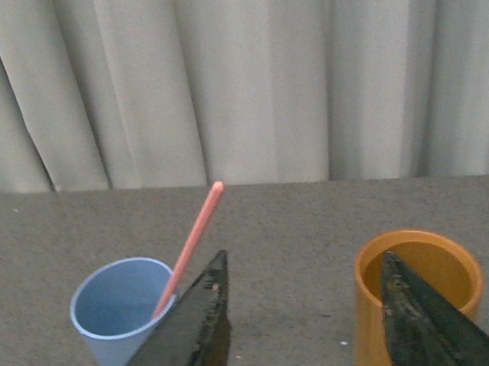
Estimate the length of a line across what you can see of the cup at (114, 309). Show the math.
Actual span ≈ 8.0 cm
Endpoints: (86, 343), (158, 260)
Span in pixels = √((158 − 86)² + (343 − 260)²) = 110 px
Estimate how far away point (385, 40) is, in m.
0.542
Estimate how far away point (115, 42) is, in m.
0.533
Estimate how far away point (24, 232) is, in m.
0.596
